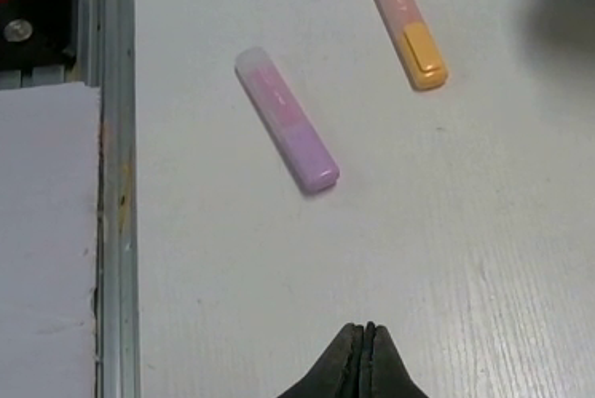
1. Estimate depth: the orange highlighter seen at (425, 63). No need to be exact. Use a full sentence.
From where the picture was taken, the orange highlighter seen at (425, 63) is about 17 inches away.
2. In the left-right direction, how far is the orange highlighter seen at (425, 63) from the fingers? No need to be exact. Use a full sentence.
The left-right offset of the orange highlighter seen at (425, 63) with respect to the end effector is 1 inch right.
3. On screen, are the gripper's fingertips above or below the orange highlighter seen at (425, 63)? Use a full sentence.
In the photo, the gripper's fingertips are below the orange highlighter seen at (425, 63).
